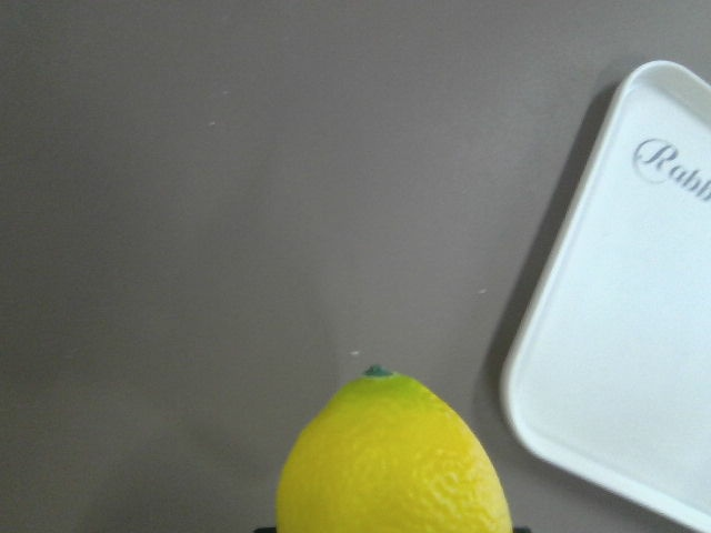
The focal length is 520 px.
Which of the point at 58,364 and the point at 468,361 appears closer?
the point at 58,364

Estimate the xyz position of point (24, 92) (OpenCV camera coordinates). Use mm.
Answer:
(-133, -71, 206)

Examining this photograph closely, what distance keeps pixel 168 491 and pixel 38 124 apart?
157 millimetres

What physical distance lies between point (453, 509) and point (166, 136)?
0.183 m

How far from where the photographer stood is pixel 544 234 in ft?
0.876

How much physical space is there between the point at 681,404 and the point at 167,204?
28.5 centimetres

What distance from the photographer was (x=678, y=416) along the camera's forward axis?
281 mm

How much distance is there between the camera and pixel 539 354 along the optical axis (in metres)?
0.261

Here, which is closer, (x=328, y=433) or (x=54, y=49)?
(x=328, y=433)

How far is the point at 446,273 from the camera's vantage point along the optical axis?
250mm

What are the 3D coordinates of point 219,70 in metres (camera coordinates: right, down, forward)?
(-0.060, -0.088, 0.228)

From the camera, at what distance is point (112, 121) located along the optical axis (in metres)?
0.214

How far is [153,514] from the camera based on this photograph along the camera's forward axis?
0.207 m

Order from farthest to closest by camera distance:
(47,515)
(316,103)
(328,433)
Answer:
1. (316,103)
2. (47,515)
3. (328,433)

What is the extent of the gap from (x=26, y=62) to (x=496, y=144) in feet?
0.698

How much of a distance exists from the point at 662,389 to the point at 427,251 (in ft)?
0.508

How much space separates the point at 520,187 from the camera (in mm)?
266

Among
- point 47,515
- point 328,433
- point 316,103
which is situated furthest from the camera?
point 316,103

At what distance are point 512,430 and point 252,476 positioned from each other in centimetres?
12.4

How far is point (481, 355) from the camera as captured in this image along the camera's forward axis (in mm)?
251

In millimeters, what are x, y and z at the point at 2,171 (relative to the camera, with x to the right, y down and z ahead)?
(-139, -39, 202)

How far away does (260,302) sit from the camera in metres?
0.225

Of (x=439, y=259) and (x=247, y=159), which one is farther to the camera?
(x=439, y=259)
